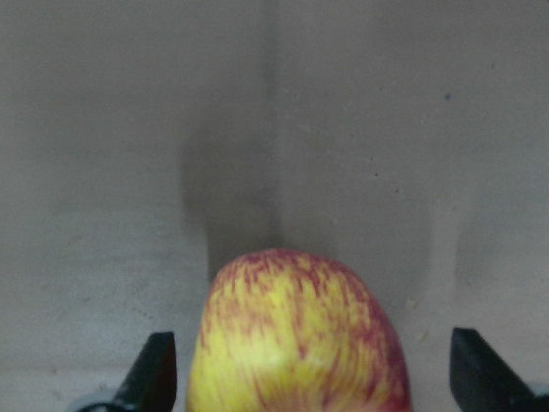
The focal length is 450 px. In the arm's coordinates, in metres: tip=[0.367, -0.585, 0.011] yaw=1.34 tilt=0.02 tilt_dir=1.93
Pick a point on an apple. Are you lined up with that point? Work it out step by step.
Apple: at (297, 338)
Going straight down, the gripper lands at: (308, 330)
Gap right in the image ≈ -0.007 m
Gap up in the image ≈ 0.026 m
Image right, in the arm's axes = (cos(yaw), sin(yaw)) = (cos(1.34), sin(1.34)) = (0.229, 0.973)
Image up, in the arm's axes = (-sin(yaw), cos(yaw)) = (-0.973, 0.229)
Move = gap right × image right + gap up × image up = -0.007 × (0.229, 0.973) + 0.026 × (-0.973, 0.229) = (-0.027, -0.001) m
Goal = tip + move = (0.367, -0.585) + (-0.027, -0.001) = (0.340, -0.586) m
Distance to move = √((-0.027)² + (-0.001)²) = 0.027 m
Lined up (within 0.02 m)? 0.027 ≥ 0.02, so no
